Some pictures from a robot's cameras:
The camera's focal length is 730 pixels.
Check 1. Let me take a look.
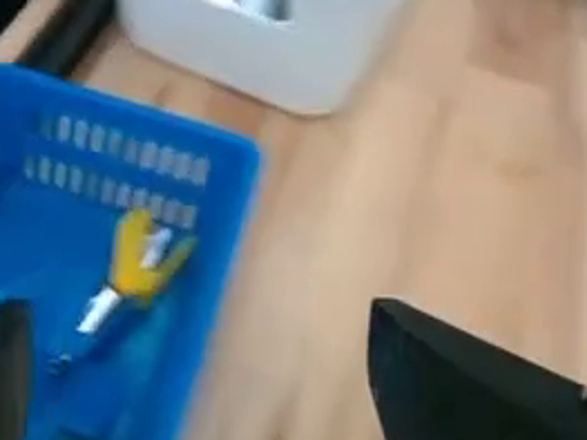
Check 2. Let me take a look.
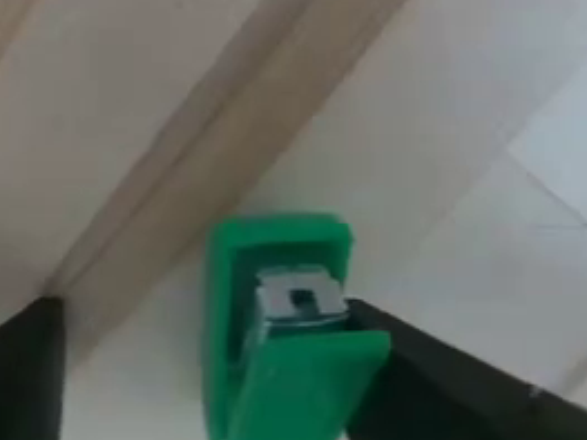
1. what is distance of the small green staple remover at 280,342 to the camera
It's roughly 9 cm from the lens.
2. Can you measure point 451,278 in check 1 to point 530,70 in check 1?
Around 15 cm, point to point.
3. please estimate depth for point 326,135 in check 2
Close to 11 cm.
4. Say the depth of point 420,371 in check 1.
Roughly 10 cm from the viewpoint.
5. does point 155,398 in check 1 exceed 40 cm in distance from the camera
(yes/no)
No
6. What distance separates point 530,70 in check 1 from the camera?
Looks like 42 cm.
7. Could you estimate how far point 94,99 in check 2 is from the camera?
Roughly 10 cm.
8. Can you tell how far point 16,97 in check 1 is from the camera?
About 26 cm from the camera.
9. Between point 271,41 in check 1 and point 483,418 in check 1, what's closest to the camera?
Pretty sure it's point 483,418 in check 1.
